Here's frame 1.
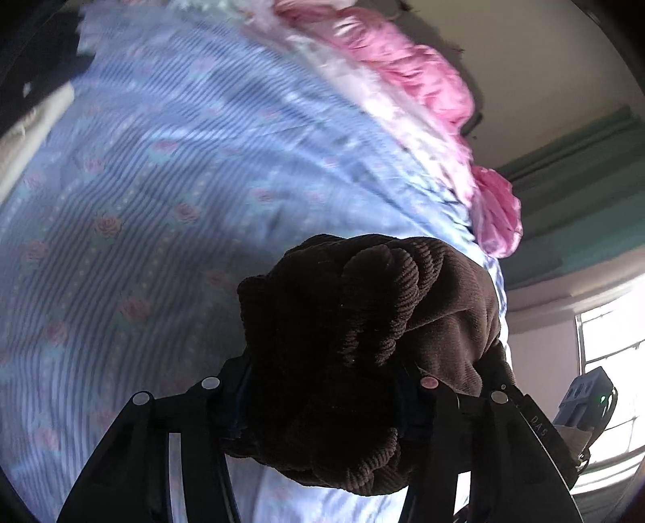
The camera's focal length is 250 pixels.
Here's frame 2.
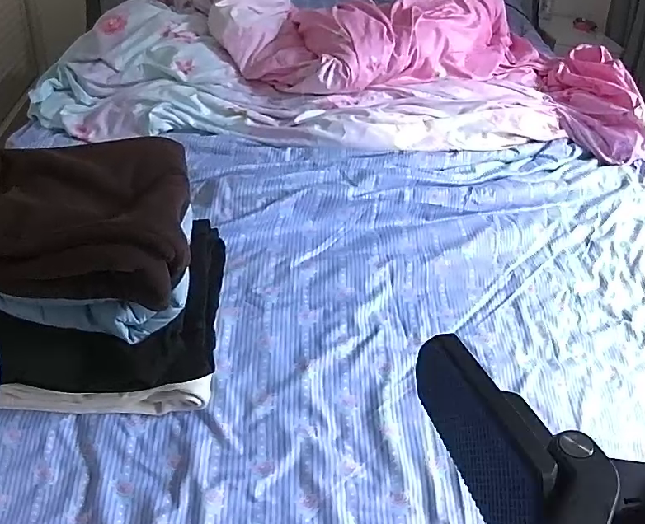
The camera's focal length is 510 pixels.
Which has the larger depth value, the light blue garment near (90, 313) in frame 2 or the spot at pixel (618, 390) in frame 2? The spot at pixel (618, 390) in frame 2
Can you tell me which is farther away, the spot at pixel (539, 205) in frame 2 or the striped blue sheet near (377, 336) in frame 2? The spot at pixel (539, 205) in frame 2
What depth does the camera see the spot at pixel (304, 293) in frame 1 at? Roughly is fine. Roughly 10 cm
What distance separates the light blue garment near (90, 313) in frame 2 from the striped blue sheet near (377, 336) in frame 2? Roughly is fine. Roughly 37 cm
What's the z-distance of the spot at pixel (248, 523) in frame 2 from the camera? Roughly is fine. Roughly 49 cm
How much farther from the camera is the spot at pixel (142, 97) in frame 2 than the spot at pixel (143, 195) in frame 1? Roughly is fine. 83 cm
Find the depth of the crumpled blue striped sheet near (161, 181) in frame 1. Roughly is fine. Roughly 16 cm
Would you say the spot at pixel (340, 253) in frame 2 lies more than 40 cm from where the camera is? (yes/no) Yes
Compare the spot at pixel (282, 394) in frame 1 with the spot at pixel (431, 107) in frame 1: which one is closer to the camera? The spot at pixel (282, 394) in frame 1
